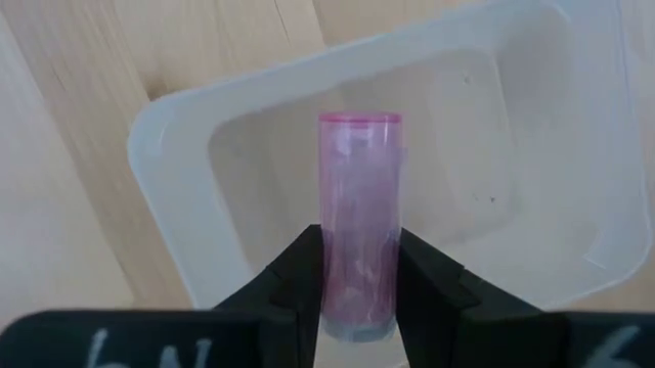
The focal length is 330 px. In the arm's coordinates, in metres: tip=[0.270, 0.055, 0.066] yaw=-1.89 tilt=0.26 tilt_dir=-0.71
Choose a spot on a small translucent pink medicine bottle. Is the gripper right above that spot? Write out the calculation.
Small translucent pink medicine bottle: pixel (357, 194)
Spot straight below the gripper: (358, 239)
Gap right in the image ≈ -0.004 m
Gap up in the image ≈ 0.019 m
Image right, in the arm's axes = (cos(yaw), sin(yaw)) = (cos(-1.89), sin(-1.89)) = (-0.314, -0.949)
Image up, in the arm's axes = (-sin(yaw), cos(yaw)) = (0.949, -0.314)
Move = gap right × image right + gap up × image up = -0.004 × (-0.314, -0.949) + 0.019 × (0.949, -0.314) = (0.019, -0.002) m
Goal = tip + move = (0.270, 0.055) + (0.019, -0.002) = (0.289, 0.053) m
Length of the move = √(0.019² + (-0.002)²) = 0.019 m
Lined up (within 0.02 m)? 0.019 < 0.02, so yes
